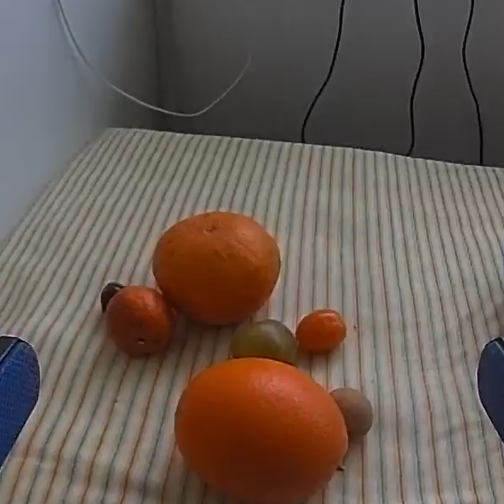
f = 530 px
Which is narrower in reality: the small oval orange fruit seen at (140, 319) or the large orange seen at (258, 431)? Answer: small oval orange fruit
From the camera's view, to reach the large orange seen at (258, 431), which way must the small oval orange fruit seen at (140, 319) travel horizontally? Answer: right
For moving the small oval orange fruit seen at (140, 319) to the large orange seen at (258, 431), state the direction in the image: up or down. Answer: down
